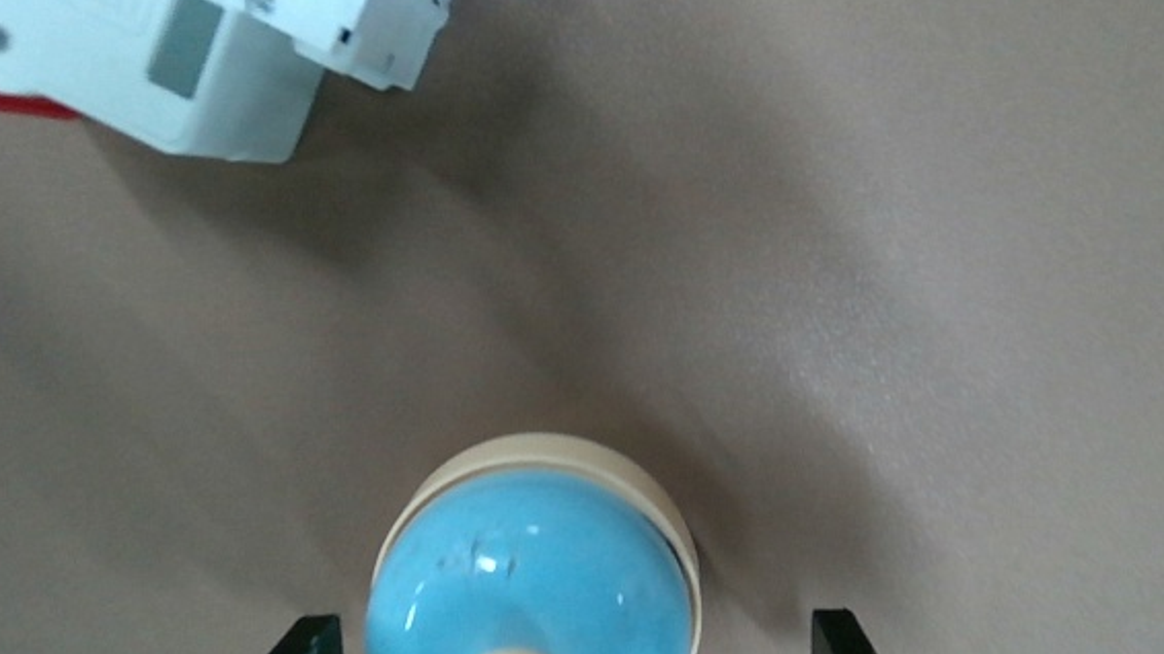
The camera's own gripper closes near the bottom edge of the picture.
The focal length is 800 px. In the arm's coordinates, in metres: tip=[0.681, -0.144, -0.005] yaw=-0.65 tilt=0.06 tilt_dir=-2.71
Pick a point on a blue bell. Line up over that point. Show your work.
Blue bell: at (527, 613)
Where the gripper would land: (577, 626)
Gap right in the picture: about -0.004 m
Gap up in the picture: about 0.022 m
Picture right, in the arm's axes = (cos(yaw), sin(yaw)) = (cos(-0.65), sin(-0.65)) = (0.796, -0.605)
Picture up, in the arm's axes = (-sin(yaw), cos(yaw)) = (0.605, 0.796)
Move = gap right * picture right + gap up * picture up = -0.004 * (0.796, -0.605) + 0.022 * (0.605, 0.796) = (0.010, 0.020) m
Target = tip + move = (0.681, -0.144) + (0.010, 0.020) = (0.691, -0.124) m
Length of the move = sqrt(0.010^2 + 0.020^2) = 0.022 m
Lined up before moving (within 0.02 m)? 0.022 >= 0.02, so no
